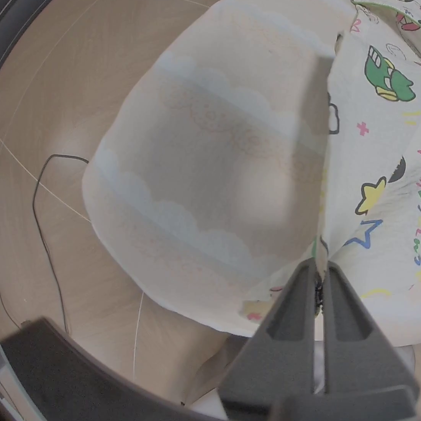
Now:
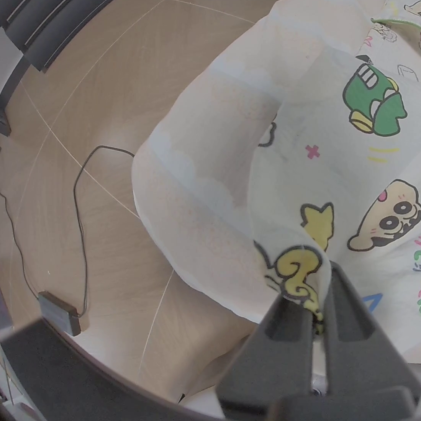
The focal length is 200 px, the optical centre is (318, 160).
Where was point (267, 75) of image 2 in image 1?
[223, 73]
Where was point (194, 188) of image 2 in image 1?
[152, 214]
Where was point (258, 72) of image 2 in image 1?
[212, 70]
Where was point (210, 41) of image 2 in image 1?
[161, 29]
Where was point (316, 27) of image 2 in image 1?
[277, 14]
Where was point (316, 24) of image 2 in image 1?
[277, 11]
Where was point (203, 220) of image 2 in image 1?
[168, 248]
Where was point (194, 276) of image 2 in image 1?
[169, 302]
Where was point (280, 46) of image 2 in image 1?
[237, 38]
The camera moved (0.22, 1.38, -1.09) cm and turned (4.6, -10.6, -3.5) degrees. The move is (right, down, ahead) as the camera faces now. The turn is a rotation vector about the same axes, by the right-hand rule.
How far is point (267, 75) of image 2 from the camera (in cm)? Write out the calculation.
Same point in image 1: (223, 73)
Lens distortion: too large to triangulate
Depth ≈ 13.9 cm
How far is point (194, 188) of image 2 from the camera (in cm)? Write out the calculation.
Same point in image 1: (152, 214)
Lens distortion: too large to triangulate
Depth ≈ 10.6 cm
